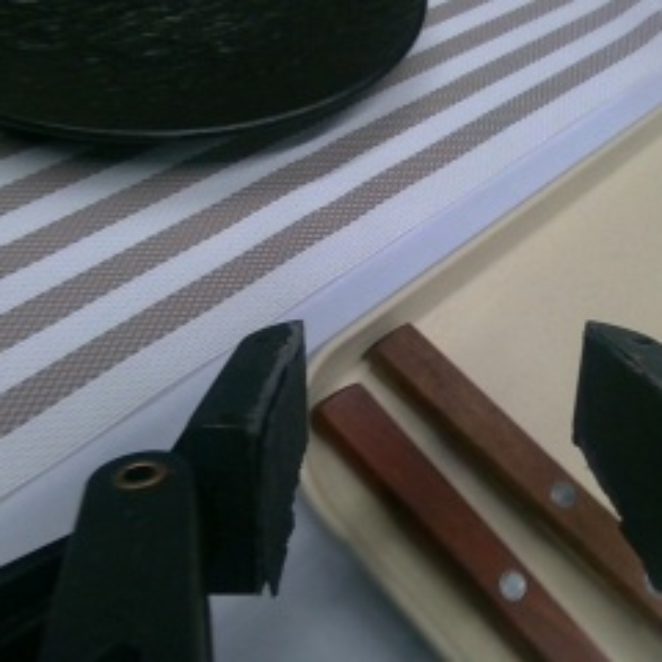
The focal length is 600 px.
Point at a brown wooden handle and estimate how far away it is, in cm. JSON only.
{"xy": [478, 426], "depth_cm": 15.2}
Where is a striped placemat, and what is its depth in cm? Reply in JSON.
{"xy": [39, 271], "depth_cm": 17.5}
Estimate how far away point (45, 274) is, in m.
0.175
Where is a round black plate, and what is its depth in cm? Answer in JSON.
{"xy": [97, 70], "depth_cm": 21.0}
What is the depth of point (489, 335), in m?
0.185
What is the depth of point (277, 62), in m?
0.225
